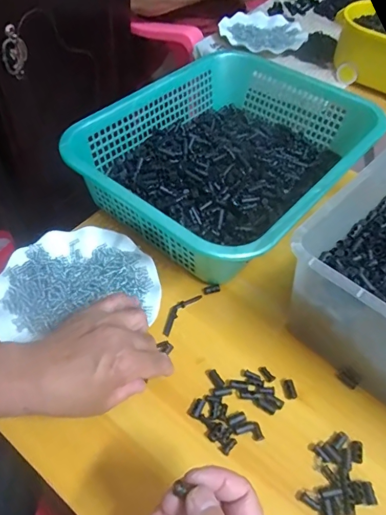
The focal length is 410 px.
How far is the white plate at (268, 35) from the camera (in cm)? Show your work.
Opposite edges: (218, 29), (308, 35)
Physical size ~ 19.9 cm
Size in pixels = sqrt((308 - 218)**2 + (35 - 29)**2) = 90 px
Depth = focal length * physical size / size in pixels = 410 * 19.9 / 90 = 90.7 cm
